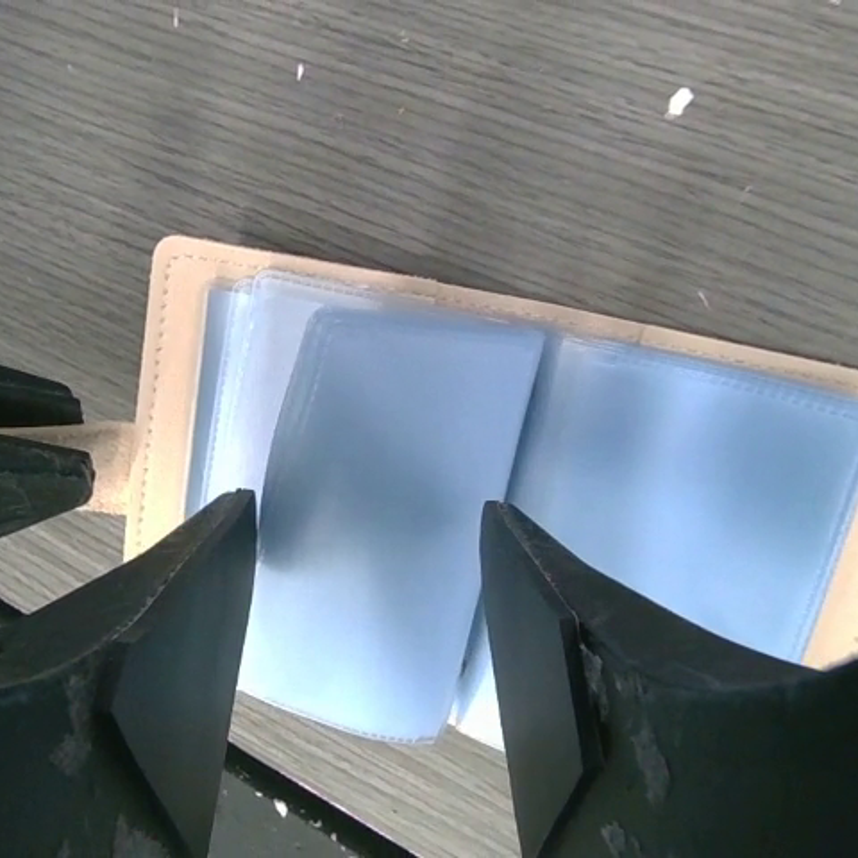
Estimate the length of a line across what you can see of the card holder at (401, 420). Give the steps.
Physical size ≈ 8.7 cm
Edge pixels: (324, 721), (427, 313)
Size in pixels = √((427 - 324)² + (721 - 313)²) = 421 px
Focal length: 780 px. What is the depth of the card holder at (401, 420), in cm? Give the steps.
Distance from the camera = focal length · physical size / size in pixels = 780 · 8.7 / 421 = 16.1 cm
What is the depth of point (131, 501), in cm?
19.5
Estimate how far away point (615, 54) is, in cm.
14.9
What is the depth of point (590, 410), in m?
0.153
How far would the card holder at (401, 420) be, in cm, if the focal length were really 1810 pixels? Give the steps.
Distance from the camera = focal length · physical size / size in pixels = 1810 · 8.7 / 421 = 37.4 cm
